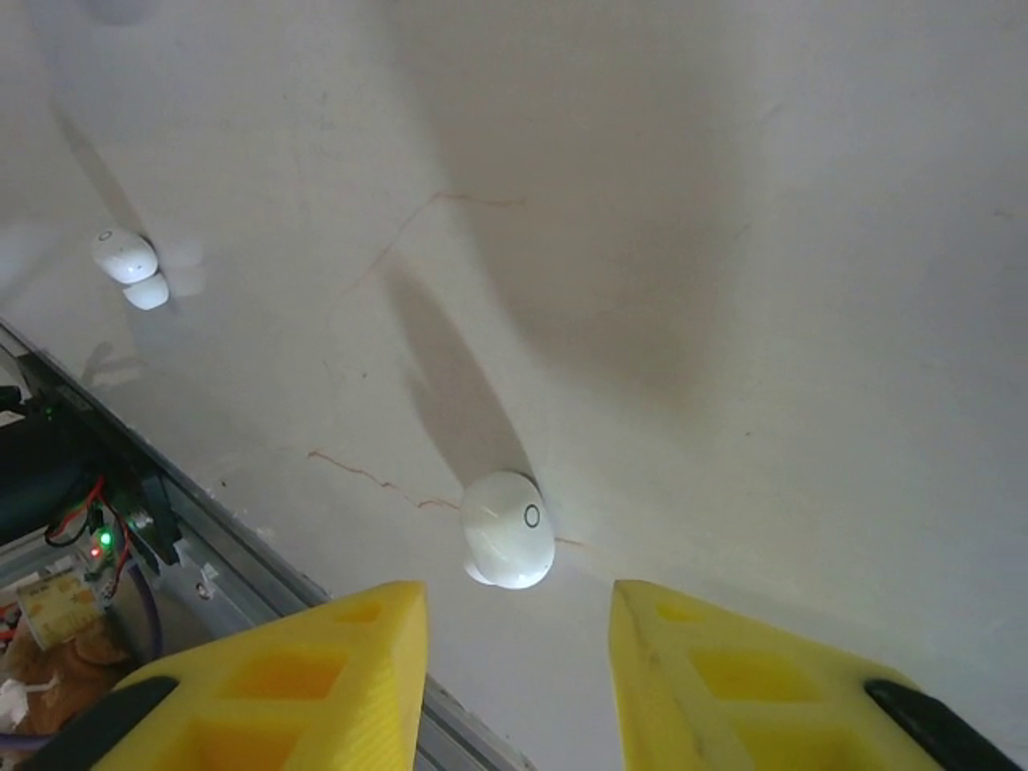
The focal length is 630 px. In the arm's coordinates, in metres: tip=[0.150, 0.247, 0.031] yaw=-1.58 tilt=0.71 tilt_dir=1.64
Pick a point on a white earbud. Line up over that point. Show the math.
White earbud: pixel (129, 264)
Spot straight below the gripper: (605, 532)
Gap right in the picture ≈ -0.166 m
Gap up in the picture ≈ 0.013 m
Picture right, in the arm's axes = (cos(yaw), sin(yaw)) = (cos(-1.58), sin(-1.58)) = (-0.009, -1.000)
Picture up, in the arm's axes = (-sin(yaw), cos(yaw)) = (1.000, -0.009)
Move = gap right × picture right + gap up × picture up = -0.166 × (-0.009, -1.000) + 0.013 × (1.000, -0.009) = (0.014, 0.166) m
Target = tip + move = (0.150, 0.247) + (0.014, 0.166) = (0.164, 0.413) m
Distance to move = √(0.014² + 0.166²) = 0.167 m
Lined up before the move (within 0.02 m)? 0.167 ≥ 0.02, so no
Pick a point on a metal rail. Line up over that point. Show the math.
Metal rail: pixel (243, 562)
Spot straight below the gripper: (605, 532)
Gap right in the picture ≈ -0.181 m
Gap up in the picture ≈ -0.131 m
Picture right, in the arm's axes = (cos(yaw), sin(yaw)) = (cos(-1.58), sin(-1.58)) = (-0.009, -1.000)
Picture up, in the arm's axes = (-sin(yaw), cos(yaw)) = (1.000, -0.009)
Move = gap right × picture right + gap up × picture up = -0.181 × (-0.009, -1.000) + (-0.131) × (1.000, -0.009) = (-0.129, 0.182) m
Target = tip + move = (0.150, 0.247) + (-0.129, 0.182) = (0.021, 0.429) m
Distance to move = √((-0.129)² + 0.182²) = 0.223 m
Lined up before the move (within 0.02 m)? 0.223 ≥ 0.02, so no
